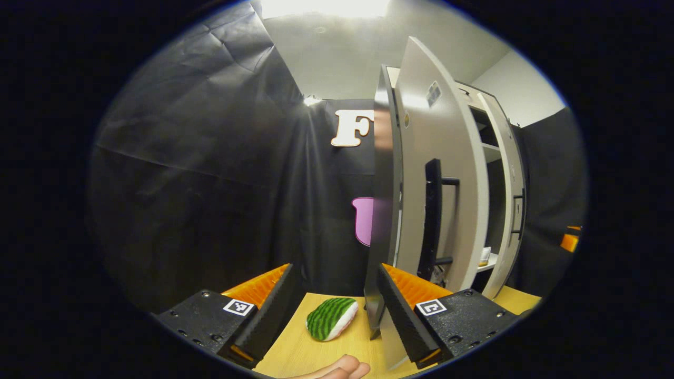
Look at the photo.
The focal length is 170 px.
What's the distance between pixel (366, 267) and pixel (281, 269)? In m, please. 0.903 m
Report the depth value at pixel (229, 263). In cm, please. 35.1 cm
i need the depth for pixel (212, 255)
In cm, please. 28.9 cm
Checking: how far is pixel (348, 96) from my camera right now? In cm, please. 104.7 cm
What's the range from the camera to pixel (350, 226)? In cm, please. 91.1 cm
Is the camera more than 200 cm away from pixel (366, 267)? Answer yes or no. no
